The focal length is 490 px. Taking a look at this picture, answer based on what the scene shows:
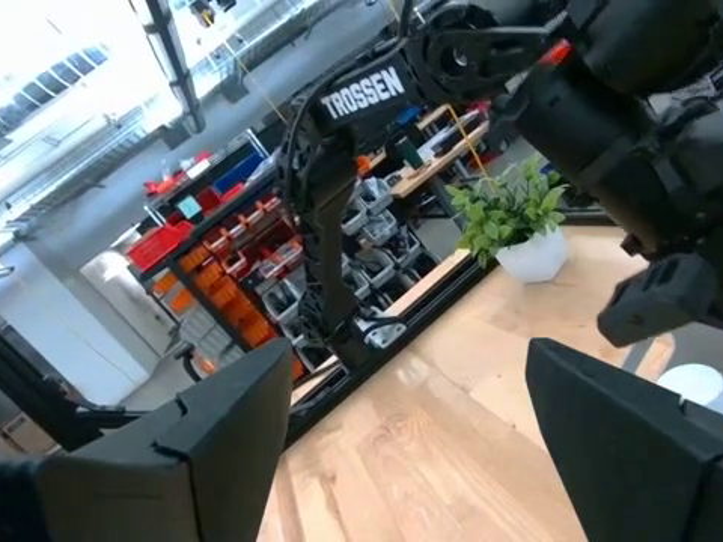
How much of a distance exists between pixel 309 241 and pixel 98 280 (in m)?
5.04

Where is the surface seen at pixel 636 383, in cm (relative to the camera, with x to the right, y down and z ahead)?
(4.5, 1.9, 8.0)

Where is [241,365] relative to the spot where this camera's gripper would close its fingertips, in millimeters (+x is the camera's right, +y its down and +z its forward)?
(-32, -2, -21)

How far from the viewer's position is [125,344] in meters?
5.10

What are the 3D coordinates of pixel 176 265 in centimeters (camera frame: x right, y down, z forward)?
(-100.9, -2.8, 265.6)

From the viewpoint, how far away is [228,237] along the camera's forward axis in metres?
2.35

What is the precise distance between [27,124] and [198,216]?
95.72 inches

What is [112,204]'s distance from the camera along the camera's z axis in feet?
15.74

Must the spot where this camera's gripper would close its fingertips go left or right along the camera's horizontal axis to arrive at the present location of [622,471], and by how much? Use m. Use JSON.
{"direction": "right", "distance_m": 0.029}

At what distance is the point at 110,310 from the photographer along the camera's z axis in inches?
197.84

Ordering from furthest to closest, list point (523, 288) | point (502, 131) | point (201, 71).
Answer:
point (201, 71), point (523, 288), point (502, 131)

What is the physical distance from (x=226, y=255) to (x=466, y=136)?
131.9 cm

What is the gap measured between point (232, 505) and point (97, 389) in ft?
19.22

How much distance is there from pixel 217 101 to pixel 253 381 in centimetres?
513.8

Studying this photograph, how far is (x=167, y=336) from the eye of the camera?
5170mm

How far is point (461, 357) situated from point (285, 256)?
183.8 cm

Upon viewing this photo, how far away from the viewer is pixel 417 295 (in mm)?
862

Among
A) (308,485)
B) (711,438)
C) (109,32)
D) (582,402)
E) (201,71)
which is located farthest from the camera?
(201,71)

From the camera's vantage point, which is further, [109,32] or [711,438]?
[109,32]

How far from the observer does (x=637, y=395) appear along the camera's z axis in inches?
2.94

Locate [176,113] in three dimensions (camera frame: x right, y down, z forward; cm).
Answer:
(-179.2, -152.6, 471.4)

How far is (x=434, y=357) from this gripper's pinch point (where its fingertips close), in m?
0.57

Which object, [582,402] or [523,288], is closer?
[582,402]

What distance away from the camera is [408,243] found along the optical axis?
247.6 cm

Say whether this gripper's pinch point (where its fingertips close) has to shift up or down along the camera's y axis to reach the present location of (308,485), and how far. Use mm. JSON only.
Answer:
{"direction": "down", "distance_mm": 248}

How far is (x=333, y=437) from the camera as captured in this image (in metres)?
0.66

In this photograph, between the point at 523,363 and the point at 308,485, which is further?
the point at 308,485
